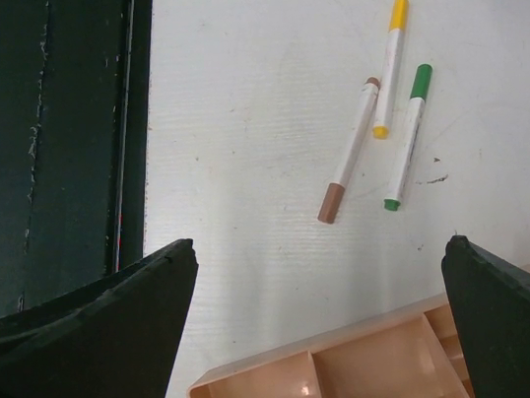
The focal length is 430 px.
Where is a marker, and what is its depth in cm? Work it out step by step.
Pixel: (425, 69)
Edge pixels: (390, 210), (426, 64)
Span in the image = sqrt((426 - 390)^2 + (210 - 64)^2) = 150 px
Real span: about 12.4 cm
Distance from the camera = focal length * real span / span in the image = 430 * 12.4 / 150 = 35.5 cm
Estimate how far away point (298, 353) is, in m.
0.278
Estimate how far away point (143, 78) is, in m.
0.352
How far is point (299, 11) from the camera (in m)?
0.361
